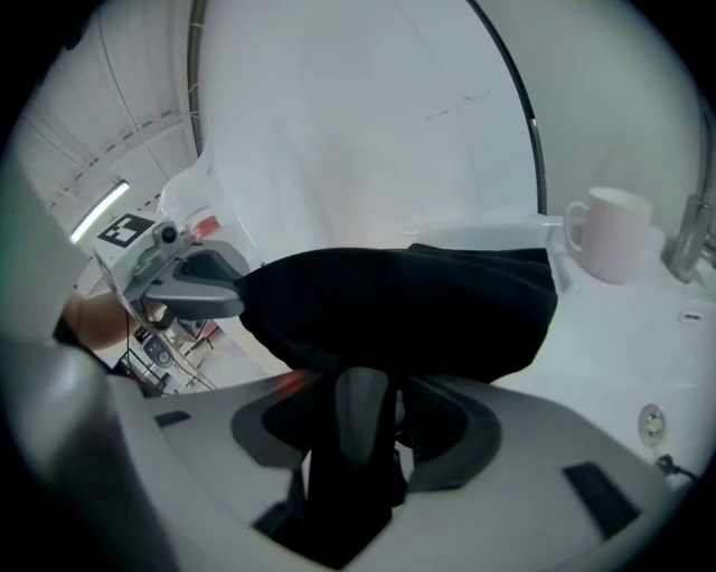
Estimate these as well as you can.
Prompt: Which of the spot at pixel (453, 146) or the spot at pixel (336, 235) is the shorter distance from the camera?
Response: The spot at pixel (453, 146).

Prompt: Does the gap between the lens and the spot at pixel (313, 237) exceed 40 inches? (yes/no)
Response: No.

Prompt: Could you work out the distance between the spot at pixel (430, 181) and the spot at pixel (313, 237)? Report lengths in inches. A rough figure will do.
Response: 20 inches.

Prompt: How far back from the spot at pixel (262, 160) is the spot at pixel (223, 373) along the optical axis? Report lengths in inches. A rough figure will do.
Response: 54 inches.

